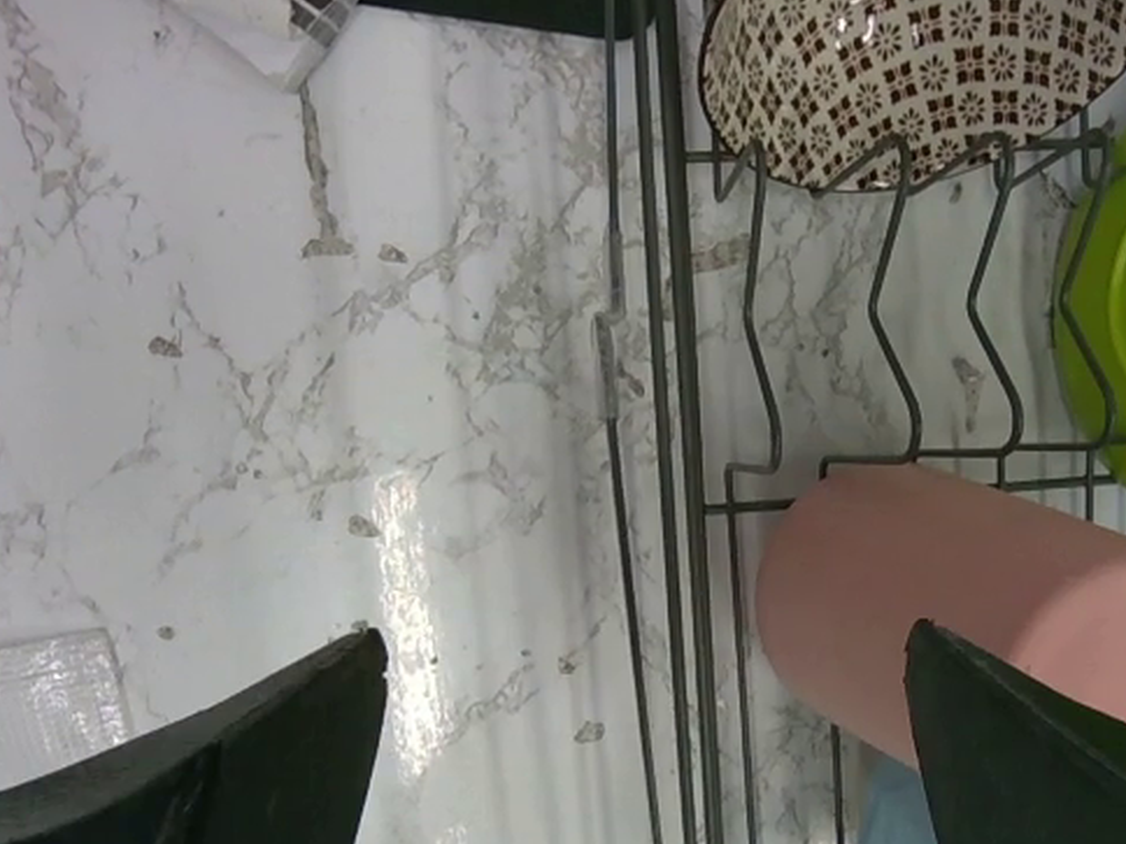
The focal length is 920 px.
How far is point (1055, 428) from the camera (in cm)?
32.0
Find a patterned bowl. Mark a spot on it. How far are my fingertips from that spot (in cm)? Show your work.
Where the fingertips would meet: pixel (643, 652), depth ≈ 14.9 cm
Patterned bowl: pixel (817, 63), depth ≈ 27.1 cm
Forward = object depth - fingertip depth = 27.1 - 14.9 = 12.2 cm
Right of the fingertips ≈ 5.1 cm
Down from the fingertips ≈ -16.0 cm
Total distance = sqrt(forward^2 + right^2 + down^2) = sqrt(12.2^2 + 5.1^2 + (-16.0)^2) = 20.8 cm
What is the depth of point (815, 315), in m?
0.310
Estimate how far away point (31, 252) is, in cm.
28.8
